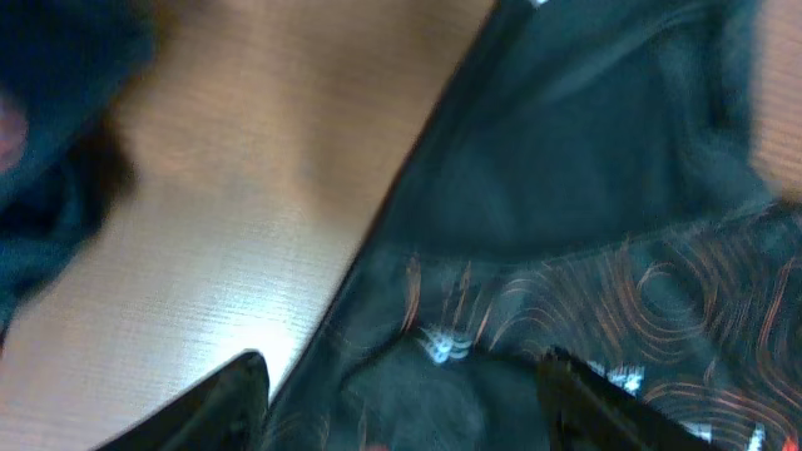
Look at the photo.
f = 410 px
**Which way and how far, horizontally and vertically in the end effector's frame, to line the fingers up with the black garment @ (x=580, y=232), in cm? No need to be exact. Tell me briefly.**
You'd move 10 centimeters to the right and 3 centimeters down.

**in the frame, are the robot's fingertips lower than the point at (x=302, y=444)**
No.

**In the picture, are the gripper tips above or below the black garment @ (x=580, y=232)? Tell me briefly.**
The gripper tips appear below the black garment @ (x=580, y=232) in the picture.

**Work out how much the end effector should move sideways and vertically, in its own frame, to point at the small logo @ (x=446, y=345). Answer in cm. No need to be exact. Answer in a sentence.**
It's 2 centimeters to the right and 8 centimeters down in the gripper's frame.

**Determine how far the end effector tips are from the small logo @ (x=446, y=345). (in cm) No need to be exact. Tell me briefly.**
Roughly 13 centimeters.

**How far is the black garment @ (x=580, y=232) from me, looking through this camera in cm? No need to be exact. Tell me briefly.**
23 centimeters.

